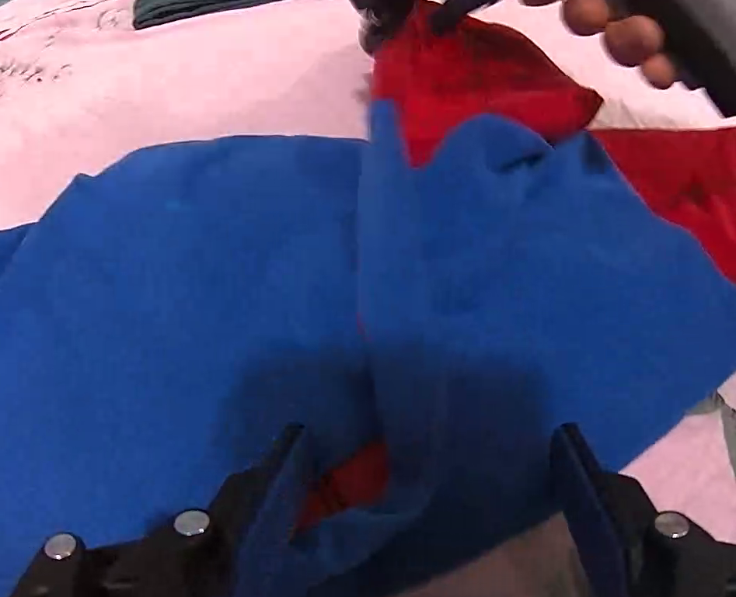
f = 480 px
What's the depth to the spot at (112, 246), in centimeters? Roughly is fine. 16
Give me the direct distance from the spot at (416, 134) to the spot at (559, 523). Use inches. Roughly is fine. 7
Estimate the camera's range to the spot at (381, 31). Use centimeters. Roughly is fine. 22
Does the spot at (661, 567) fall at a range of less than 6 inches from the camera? Yes.
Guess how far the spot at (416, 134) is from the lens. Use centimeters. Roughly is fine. 22
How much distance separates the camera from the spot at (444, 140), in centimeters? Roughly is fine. 21
